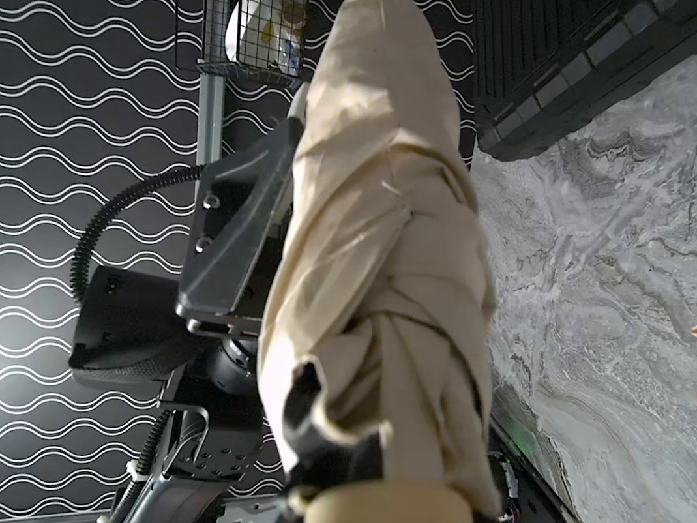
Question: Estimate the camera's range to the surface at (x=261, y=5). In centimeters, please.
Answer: approx. 46.7 cm

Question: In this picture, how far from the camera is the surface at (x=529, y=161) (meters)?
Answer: approx. 0.517 m

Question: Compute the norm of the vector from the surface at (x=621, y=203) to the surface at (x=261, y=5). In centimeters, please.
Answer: approx. 40.6 cm

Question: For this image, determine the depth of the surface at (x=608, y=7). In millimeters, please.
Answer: approx. 304 mm

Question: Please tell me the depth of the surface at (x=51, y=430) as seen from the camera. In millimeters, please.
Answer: approx. 699 mm

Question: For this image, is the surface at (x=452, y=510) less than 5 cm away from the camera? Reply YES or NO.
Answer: NO

